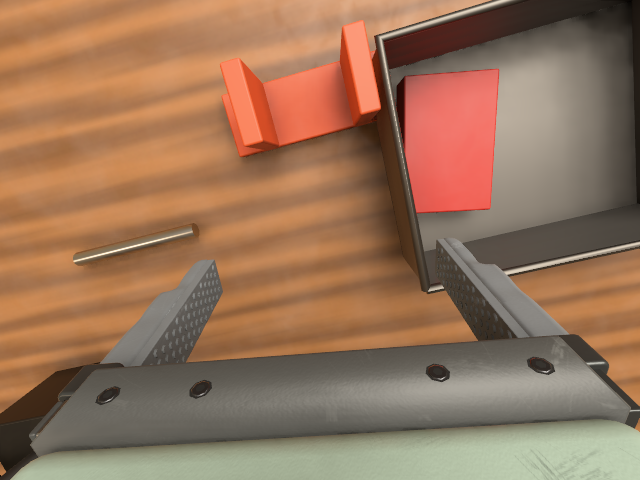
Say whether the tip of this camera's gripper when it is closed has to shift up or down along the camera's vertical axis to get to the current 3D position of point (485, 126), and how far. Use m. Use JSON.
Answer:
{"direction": "up", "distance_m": 0.113}

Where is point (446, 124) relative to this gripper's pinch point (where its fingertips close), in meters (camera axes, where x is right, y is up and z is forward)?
(0.108, 0.115, 0.116)

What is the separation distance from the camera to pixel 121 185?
1.124 feet

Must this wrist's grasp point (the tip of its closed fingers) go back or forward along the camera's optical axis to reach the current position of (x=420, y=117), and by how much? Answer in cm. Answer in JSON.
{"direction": "forward", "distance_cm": 11.6}

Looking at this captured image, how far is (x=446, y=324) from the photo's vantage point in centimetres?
36.6

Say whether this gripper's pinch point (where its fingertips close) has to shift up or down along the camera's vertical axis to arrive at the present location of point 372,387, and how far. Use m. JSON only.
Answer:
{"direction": "down", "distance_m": 0.016}

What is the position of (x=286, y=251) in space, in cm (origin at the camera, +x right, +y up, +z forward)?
(-3.7, -1.3, 35.3)

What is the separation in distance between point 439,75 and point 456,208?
0.381 feet

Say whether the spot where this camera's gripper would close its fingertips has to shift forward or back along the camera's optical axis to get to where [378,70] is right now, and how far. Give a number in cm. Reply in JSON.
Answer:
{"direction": "forward", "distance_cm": 8.2}

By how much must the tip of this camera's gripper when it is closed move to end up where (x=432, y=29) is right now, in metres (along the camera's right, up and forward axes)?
(0.075, 0.158, 0.056)

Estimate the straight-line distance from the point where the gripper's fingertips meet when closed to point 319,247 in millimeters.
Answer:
187

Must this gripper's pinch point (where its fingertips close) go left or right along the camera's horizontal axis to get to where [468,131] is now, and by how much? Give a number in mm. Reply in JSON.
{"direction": "right", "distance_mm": 128}

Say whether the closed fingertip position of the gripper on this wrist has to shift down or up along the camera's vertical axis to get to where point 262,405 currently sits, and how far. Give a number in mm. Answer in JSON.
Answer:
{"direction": "down", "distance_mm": 19}

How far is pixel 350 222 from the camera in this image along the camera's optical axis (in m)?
0.342

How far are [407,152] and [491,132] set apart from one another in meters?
0.074

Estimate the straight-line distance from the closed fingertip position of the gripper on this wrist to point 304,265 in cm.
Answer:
19.4

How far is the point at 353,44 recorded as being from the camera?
22.1 cm

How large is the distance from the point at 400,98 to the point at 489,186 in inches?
4.48

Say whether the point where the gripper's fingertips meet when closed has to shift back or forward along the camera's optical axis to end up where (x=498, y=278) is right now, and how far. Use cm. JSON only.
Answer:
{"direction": "back", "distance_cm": 4.6}

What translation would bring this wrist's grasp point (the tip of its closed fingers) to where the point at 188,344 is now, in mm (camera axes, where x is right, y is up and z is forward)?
(-55, -28, -38)
